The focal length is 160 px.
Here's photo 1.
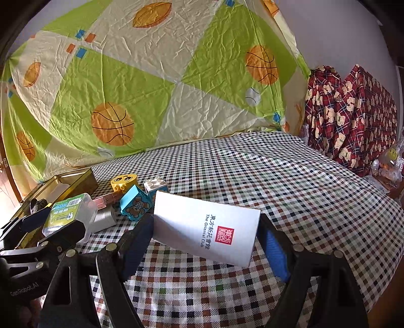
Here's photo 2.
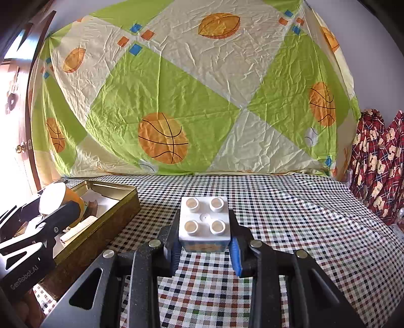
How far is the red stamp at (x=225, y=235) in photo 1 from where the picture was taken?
9.3 cm.
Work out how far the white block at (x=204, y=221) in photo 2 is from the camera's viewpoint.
Maybe 9.4 cm.
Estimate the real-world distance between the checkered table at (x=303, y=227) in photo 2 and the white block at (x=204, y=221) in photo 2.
My estimate is 24.8 cm.
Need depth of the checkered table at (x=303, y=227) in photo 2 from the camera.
Roughly 23.8 cm from the viewpoint.
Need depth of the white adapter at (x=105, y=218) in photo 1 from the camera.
About 19.1 cm.
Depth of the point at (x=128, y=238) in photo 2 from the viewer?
23.1 cm from the camera.
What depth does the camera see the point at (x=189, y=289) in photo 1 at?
11.4 cm or so.
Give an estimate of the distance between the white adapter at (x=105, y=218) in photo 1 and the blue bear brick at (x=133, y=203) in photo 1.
approx 5.6 cm
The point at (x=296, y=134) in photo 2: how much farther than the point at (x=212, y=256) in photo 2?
22.4 cm.
